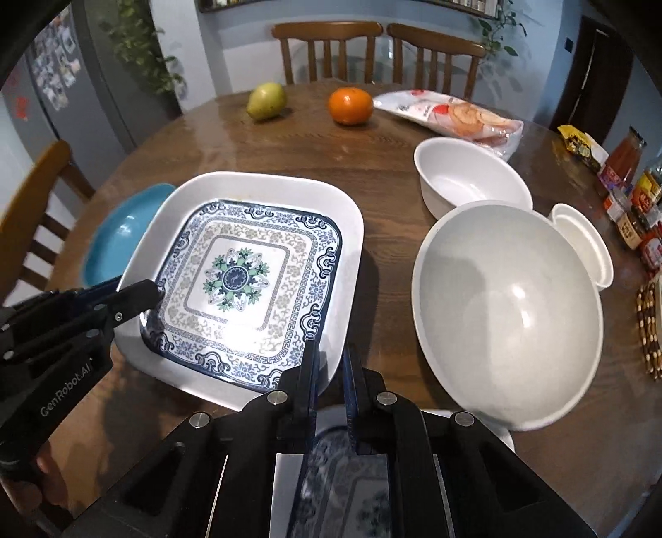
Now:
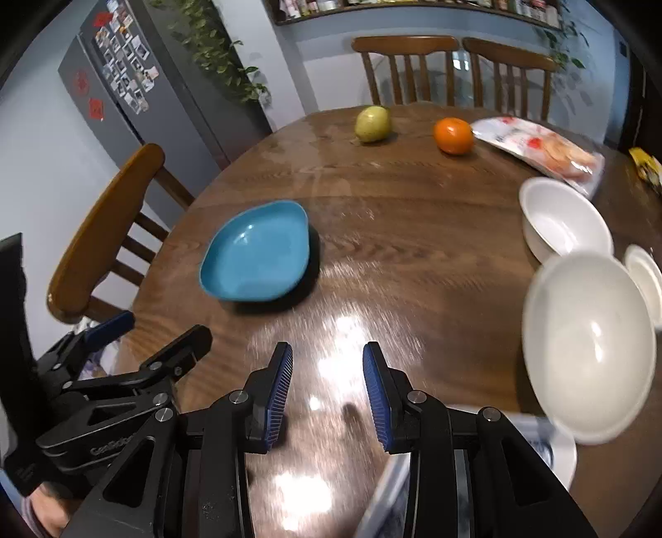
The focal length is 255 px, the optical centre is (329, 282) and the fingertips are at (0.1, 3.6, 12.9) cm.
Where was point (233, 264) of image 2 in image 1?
[115, 256]
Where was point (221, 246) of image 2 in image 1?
[105, 239]
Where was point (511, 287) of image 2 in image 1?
[405, 252]
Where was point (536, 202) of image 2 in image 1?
[434, 162]
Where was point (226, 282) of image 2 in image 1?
[109, 275]
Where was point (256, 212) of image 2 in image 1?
[136, 200]
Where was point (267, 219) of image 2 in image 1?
[146, 205]
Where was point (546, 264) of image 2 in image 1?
[441, 218]
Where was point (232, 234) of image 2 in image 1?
[115, 225]
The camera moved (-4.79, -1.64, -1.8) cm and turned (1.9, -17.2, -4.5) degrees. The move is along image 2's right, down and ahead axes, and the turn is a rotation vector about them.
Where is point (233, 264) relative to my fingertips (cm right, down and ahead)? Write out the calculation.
In image 1: (115, 256)
Lens distortion: too large to triangulate
Estimated depth ~ 29.3 cm
Right of the camera ~ -11.6 cm
Down from the camera ~ -2.2 cm
From the fingertips = (right, down, depth) - fingertips = (-11.6, -2.2, 29.3) - (0.1, 3.6, 12.9) = (-11.7, -5.8, 16.4) cm
If I closed now, would that point be between the fingertips? no
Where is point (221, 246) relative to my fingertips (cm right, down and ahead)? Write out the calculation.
In image 1: (105, 239)
Lens distortion: too large to triangulate
Estimated depth ~ 30.1 cm
Right of the camera ~ -13.6 cm
Down from the camera ~ -4.5 cm
From the fingertips = (right, down, depth) - fingertips = (-13.6, -4.5, 30.1) - (0.1, 3.6, 12.9) = (-13.7, -8.1, 17.2) cm
If I closed now, would that point be between the fingertips? no
